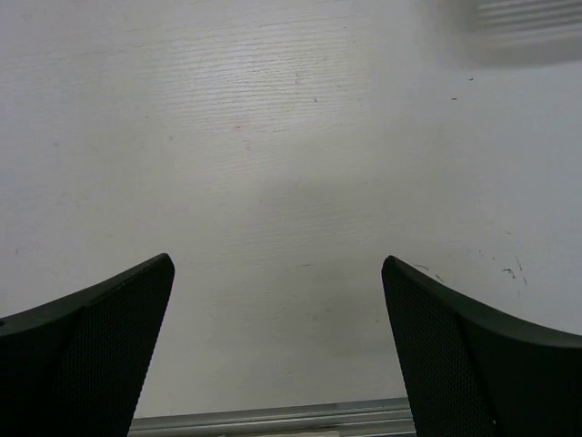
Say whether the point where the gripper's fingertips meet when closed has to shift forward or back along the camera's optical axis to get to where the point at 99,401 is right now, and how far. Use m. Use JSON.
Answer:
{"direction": "back", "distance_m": 0.055}

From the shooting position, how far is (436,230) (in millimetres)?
344

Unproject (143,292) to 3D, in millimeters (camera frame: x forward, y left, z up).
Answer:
(121, 51, -23)

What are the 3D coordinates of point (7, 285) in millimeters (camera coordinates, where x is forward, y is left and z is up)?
(368, 301, -64)

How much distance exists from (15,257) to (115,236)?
0.365 ft

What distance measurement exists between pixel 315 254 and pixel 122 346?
257 millimetres

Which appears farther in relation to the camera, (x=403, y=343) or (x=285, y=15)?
(x=285, y=15)

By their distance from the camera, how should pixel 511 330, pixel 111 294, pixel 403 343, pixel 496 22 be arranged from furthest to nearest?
pixel 496 22
pixel 403 343
pixel 111 294
pixel 511 330

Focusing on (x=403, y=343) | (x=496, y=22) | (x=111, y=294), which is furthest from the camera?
(x=496, y=22)

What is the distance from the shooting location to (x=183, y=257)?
35.6 cm

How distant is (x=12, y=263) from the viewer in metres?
0.36

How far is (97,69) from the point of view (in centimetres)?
32.7

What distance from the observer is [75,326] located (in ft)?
0.27

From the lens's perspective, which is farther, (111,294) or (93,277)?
(93,277)

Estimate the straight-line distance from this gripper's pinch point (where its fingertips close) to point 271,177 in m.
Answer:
0.20

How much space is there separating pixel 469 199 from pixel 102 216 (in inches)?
14.18

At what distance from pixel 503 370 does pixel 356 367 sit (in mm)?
331

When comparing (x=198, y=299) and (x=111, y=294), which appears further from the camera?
(x=198, y=299)

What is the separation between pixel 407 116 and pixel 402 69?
1.63 inches

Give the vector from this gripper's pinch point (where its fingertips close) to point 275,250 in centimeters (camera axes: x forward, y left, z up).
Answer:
(20.3, 1.0, -1.0)

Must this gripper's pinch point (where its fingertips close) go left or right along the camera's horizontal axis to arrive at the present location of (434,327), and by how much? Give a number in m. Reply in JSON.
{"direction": "right", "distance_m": 0.045}

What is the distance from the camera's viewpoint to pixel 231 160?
0.34 meters

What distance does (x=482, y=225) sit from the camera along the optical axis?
0.34 m

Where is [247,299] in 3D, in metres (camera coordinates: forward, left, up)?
(0.363, 0.046, -0.077)

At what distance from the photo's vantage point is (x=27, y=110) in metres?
0.34

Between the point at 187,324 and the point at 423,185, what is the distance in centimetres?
27.6

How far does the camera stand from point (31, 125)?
0.34m
